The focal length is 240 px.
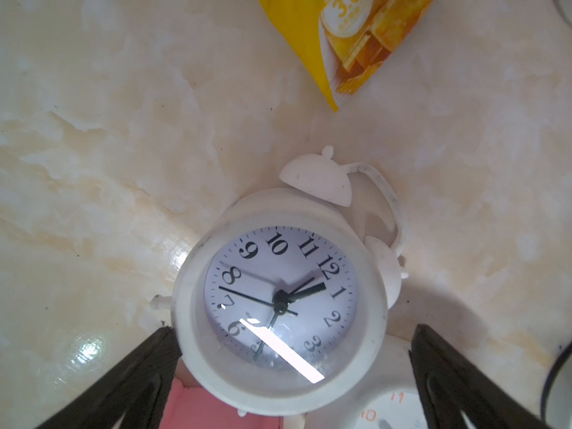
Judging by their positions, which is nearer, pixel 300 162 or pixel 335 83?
pixel 335 83

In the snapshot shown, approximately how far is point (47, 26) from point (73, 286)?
0.394 feet

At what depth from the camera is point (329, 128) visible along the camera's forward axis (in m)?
0.118

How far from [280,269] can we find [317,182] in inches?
1.84

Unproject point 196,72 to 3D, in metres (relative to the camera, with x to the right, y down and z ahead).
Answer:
(-0.042, -0.063, 0.113)

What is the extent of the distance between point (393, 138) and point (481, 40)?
0.057m

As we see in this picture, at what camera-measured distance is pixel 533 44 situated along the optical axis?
0.109 m

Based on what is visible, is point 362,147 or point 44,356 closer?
point 362,147

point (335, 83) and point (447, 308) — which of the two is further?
point (447, 308)

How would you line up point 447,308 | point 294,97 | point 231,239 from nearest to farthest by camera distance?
point 231,239 → point 294,97 → point 447,308

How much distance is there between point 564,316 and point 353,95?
0.174 metres

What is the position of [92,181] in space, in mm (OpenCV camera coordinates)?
(-98, -16, 125)

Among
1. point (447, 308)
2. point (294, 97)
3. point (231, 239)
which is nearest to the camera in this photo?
point (231, 239)

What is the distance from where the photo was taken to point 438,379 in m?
0.076

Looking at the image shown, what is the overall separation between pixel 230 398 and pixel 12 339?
14.0cm

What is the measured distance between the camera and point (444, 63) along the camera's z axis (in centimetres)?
11.1

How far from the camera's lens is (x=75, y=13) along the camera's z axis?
0.354 ft

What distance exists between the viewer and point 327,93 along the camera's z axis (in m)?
0.102

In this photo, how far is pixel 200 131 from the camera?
11.9 cm

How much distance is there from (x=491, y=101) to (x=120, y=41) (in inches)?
7.02

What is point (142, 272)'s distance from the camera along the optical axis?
13.5 centimetres

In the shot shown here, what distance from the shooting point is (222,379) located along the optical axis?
100mm

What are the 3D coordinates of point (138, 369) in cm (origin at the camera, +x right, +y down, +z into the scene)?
(-4.8, 4.7, 8.2)
